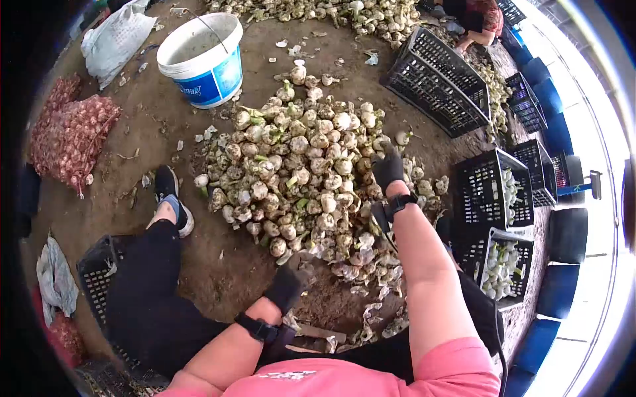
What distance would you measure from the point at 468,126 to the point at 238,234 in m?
0.98

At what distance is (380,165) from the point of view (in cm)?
44.8

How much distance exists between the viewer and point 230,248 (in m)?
0.55

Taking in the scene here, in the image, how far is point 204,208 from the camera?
532mm

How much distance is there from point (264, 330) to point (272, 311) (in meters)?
0.04

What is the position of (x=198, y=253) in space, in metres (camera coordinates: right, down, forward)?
(-0.389, 0.147, 0.516)

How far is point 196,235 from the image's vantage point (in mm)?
516

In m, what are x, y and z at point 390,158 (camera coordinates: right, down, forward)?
(0.141, -0.105, 0.435)

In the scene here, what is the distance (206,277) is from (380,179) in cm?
56.4

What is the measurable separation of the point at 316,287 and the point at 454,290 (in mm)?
437

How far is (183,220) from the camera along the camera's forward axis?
18.67 inches

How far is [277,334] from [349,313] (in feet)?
1.21

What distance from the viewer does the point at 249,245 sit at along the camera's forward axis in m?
0.56

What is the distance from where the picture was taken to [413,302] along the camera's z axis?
0.28 m

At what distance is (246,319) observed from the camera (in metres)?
0.28

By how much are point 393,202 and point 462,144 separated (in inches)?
27.39

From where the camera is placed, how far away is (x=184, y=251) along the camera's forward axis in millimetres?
502

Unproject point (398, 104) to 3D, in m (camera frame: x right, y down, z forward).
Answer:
(0.280, -0.399, 0.702)
